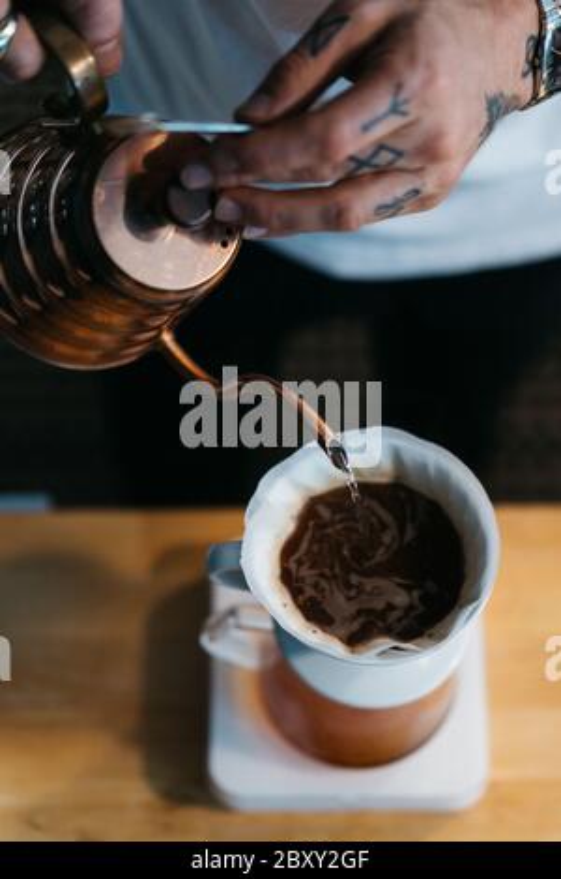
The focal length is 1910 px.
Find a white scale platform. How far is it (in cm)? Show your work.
Position in the image: (324, 784)
Edges: (212, 743), (485, 762)
Span in pixels = √((485 − 212)² + (762 − 743)²) = 274 px
Actual span ≈ 13.0 cm
Depth = focal length × actual span ÷ span in pixels = 1910 × 13.0 ÷ 274 = 90.6 cm
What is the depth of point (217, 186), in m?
0.71
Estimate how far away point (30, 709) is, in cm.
93.4
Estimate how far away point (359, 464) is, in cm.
82.0
